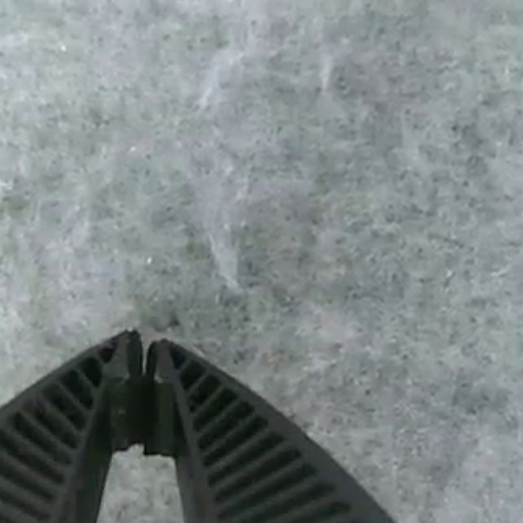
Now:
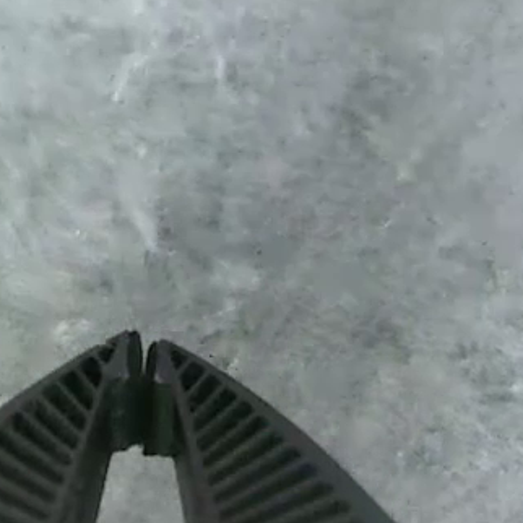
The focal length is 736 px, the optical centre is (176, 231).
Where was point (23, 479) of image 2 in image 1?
on the gripper
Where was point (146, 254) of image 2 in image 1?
[223, 290]
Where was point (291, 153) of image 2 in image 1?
[400, 180]
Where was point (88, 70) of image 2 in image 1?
[171, 68]
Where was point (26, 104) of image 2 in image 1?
[97, 104]
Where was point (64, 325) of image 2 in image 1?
hidden
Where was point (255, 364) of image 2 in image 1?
[341, 423]
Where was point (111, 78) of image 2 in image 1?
[198, 77]
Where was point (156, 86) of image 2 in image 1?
[250, 92]
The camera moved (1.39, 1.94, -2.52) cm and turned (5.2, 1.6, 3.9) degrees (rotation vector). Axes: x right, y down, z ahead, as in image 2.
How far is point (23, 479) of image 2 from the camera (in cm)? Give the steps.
Match in image 1: it moves with the camera, so can't triangulate
Depth ≈ 9.5 cm
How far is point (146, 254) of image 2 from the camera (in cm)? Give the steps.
Match in image 1: (223, 290)
Lens distortion: small
With the camera's turn undone = (223, 290) rotated by (-5.2, -1.6, -3.9) degrees = (209, 355)
Shift in y = 355 − 254 = 101 px
Pixels from centre = 355 − 231 = 124 px
Depth = (focal length × move down − pixels from centre × move ahead) ÷ shift = (736 × 1.94 − 124 × (-2.52)) ÷ 101 = (1427.84 − (-312.48)) ÷ 101 = 1740.32 ÷ 101 = 17.2 cm
